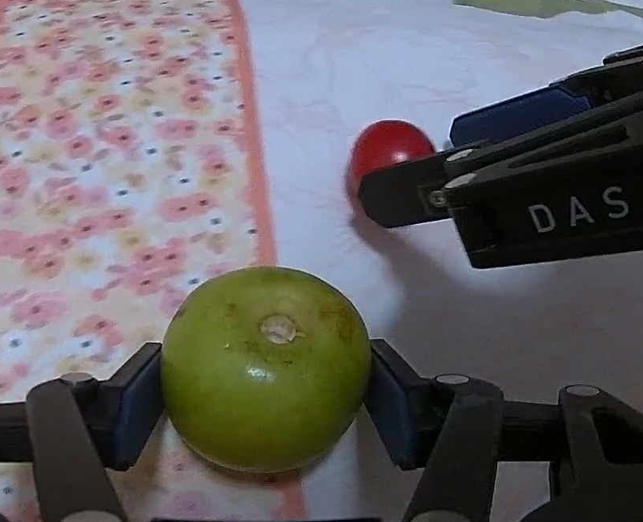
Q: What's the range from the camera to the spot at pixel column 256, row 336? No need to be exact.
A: It's 12 cm away.
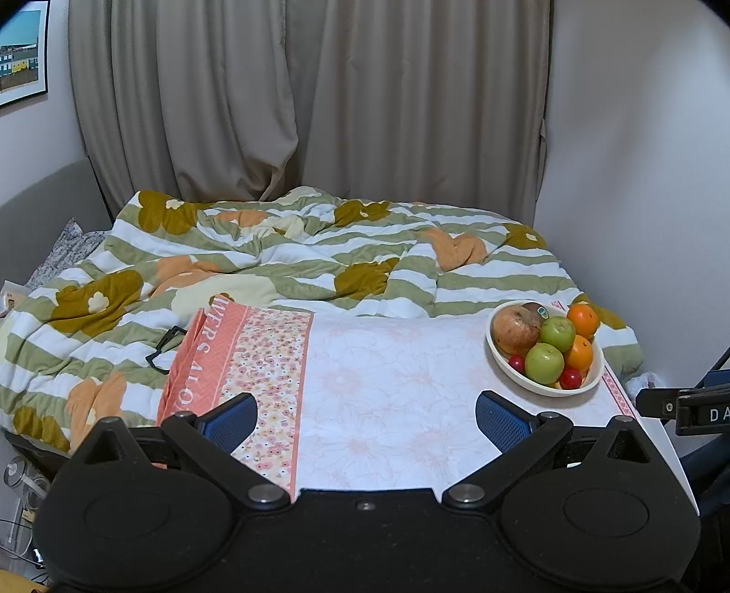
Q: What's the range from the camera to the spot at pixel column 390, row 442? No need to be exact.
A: It's 37 cm away.
